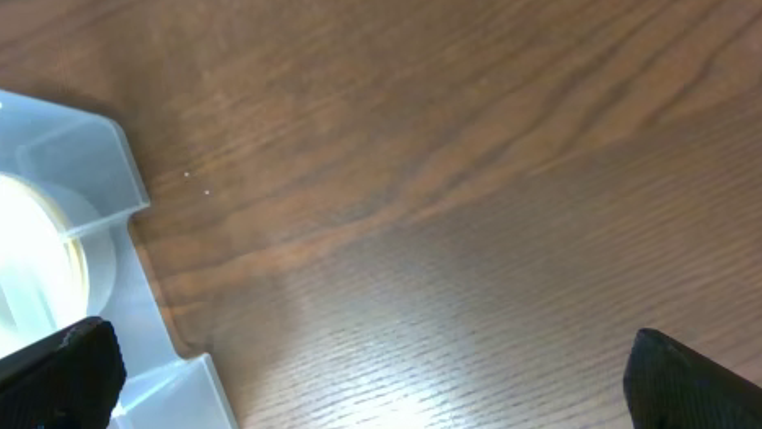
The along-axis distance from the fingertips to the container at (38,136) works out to 20.1 cm.
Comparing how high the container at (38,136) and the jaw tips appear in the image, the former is higher.
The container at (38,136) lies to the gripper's left.
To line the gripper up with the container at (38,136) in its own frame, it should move 18.3 cm left and 3.0 cm down.
